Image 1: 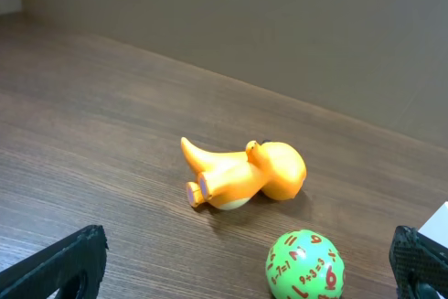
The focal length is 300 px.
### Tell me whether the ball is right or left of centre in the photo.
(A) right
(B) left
A

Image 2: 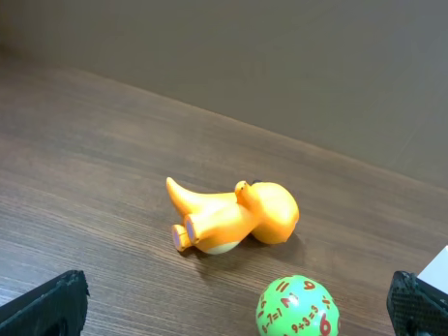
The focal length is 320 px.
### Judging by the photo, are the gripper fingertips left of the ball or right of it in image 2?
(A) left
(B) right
A

